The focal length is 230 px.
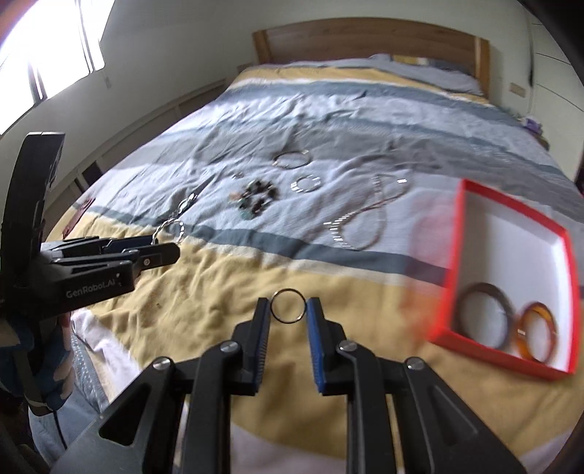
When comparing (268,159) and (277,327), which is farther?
(268,159)

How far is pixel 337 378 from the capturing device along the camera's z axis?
2.49 inches

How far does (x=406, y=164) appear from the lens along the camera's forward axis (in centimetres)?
32.3

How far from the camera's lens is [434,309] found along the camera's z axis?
168 millimetres

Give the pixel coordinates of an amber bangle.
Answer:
(537, 332)

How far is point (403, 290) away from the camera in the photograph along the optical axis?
0.19m

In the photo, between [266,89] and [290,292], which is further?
[266,89]

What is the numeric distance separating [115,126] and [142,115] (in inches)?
9.09

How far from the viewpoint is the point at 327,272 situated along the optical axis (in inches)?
8.44

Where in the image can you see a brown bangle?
[482,314]

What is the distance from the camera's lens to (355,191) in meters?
0.29

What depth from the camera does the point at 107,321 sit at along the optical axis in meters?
0.21

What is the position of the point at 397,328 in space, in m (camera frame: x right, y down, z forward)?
(0.092, 0.070, 0.165)

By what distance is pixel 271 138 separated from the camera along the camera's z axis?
460 mm

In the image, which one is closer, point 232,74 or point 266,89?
point 266,89

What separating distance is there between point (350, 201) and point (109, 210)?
0.53m

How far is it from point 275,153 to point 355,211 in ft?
0.73

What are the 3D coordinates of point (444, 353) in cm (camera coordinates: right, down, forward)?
(13.2, 9.2, 14.1)

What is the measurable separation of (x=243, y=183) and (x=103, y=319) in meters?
0.30
